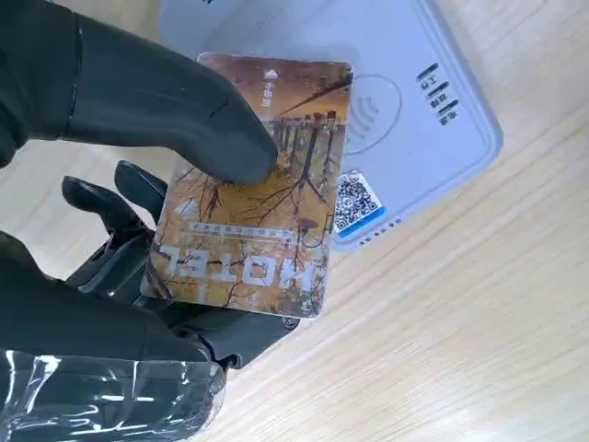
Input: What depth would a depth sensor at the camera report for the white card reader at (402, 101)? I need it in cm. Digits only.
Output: 16.2
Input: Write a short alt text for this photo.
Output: A black robotic hand holds a hotel key card over a pale device on a light wooden surface.
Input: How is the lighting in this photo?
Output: Bright and fairly even
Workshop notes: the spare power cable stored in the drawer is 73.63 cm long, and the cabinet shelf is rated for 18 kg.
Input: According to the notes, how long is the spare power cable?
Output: The spare power cable is 73.63 cm long.
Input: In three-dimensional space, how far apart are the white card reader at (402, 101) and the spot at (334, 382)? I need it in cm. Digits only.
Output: 19.4
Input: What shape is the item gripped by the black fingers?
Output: Rectangular with rounded corners
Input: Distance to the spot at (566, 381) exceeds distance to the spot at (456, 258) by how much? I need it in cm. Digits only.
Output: 6.0
